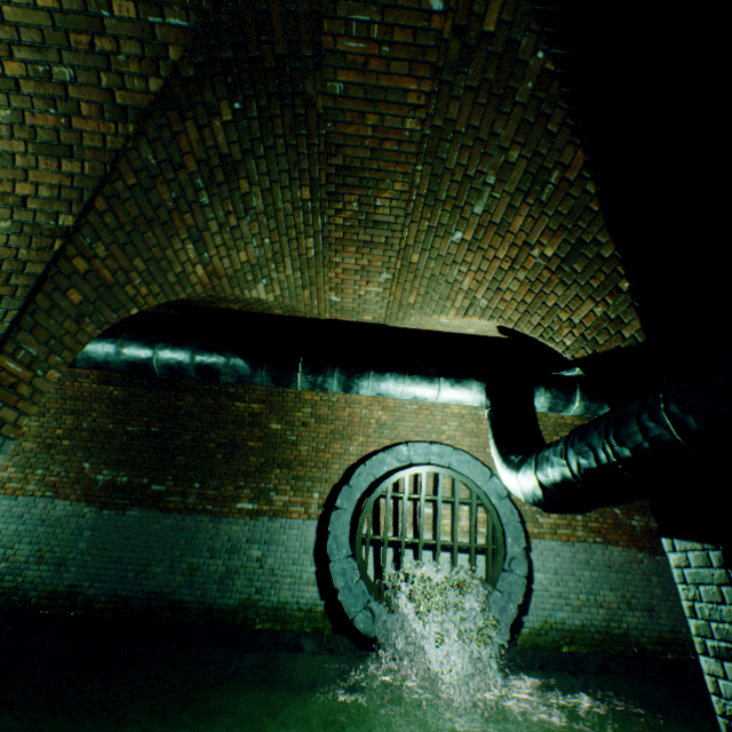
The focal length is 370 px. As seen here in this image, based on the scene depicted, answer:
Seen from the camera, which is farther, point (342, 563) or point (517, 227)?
point (342, 563)

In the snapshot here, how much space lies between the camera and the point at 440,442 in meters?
7.08

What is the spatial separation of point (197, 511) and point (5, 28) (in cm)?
640

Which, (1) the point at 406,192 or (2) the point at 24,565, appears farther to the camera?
(2) the point at 24,565

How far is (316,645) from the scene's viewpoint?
18.7ft

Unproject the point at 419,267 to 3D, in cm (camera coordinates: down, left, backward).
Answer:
(-116, -62, -428)

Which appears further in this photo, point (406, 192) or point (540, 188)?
point (406, 192)

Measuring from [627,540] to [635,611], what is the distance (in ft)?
3.72

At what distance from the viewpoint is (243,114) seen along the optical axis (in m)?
2.82

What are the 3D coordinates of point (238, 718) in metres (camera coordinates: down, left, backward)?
(4.08, 1.48, -4.23)

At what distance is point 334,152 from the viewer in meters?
3.23

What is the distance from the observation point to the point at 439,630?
575cm

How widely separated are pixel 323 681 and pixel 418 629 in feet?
5.15

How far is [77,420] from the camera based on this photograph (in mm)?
6875

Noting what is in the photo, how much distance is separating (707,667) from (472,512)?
430 cm

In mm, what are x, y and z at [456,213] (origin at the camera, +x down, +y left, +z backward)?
(-1471, -876, -3525)

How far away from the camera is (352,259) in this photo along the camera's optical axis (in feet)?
14.2

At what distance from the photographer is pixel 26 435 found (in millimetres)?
6816

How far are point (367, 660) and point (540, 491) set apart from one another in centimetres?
429

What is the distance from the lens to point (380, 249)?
418 centimetres

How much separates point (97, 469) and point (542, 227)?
315 inches
